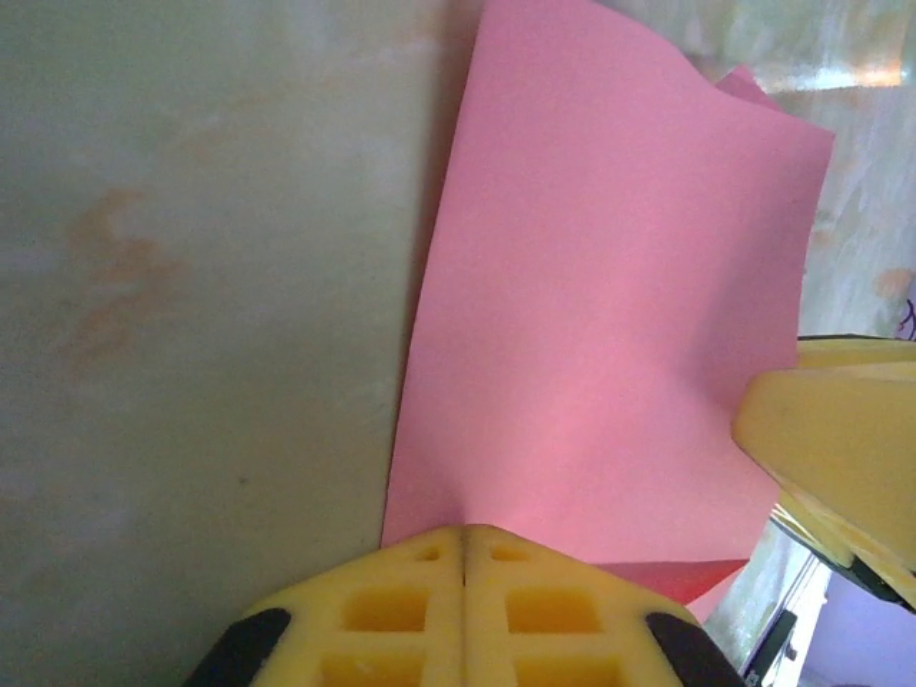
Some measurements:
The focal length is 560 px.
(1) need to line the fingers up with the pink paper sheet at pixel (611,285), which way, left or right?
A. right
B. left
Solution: A
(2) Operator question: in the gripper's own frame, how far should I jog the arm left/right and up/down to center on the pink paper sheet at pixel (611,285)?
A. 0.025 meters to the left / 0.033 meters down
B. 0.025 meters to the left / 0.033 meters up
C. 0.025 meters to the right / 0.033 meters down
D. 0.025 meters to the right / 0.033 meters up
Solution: D
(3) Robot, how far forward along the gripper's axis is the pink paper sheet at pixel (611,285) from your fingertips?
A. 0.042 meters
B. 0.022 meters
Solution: B
